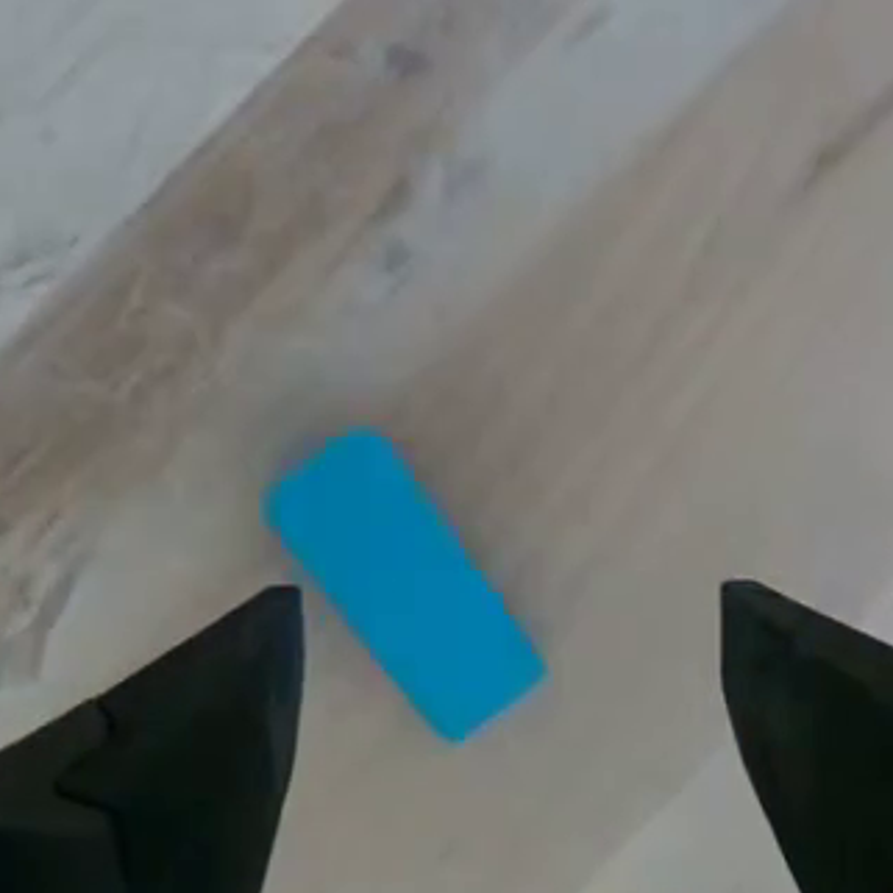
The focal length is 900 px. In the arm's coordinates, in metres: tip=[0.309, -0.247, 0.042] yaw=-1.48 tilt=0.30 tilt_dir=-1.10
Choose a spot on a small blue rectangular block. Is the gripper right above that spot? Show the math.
Small blue rectangular block: pixel (354, 518)
Going straight down, the gripper lands at: (405, 506)
Gap right in the picture ≈ -0.008 m
Gap up in the picture ≈ -0.001 m
Picture right, in the arm's axes = (cos(yaw), sin(yaw)) = (cos(-1.48), sin(-1.48)) = (0.091, -0.996)
Picture up, in the arm's axes = (-sin(yaw), cos(yaw)) = (0.996, 0.091)
Move = gap right × picture right + gap up × picture up = -0.008 × (0.091, -0.996) + (-0.001) × (0.996, 0.091) = (-0.002, 0.008) m
New position = tip + move = (0.309, -0.247) + (-0.002, 0.008) = (0.307, -0.239) m
Distance to move = √((-0.002)² + 0.008²) = 0.008 m
Lined up (within 0.02 m)? 0.008 < 0.02, so yes
